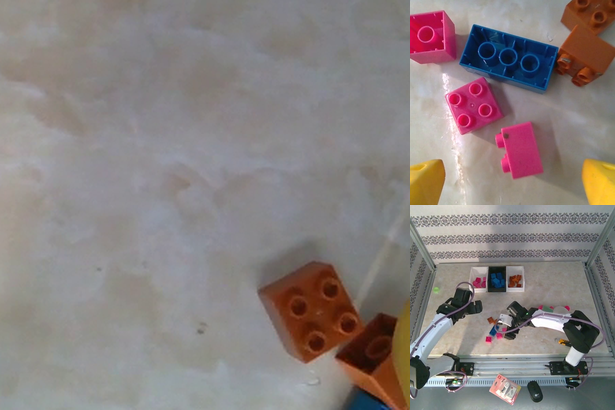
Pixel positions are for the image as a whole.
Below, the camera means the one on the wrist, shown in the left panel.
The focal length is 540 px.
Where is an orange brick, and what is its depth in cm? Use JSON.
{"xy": [314, 309], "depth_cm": 23.0}
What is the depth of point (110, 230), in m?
0.25
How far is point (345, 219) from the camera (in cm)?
25.9
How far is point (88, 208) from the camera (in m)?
0.25
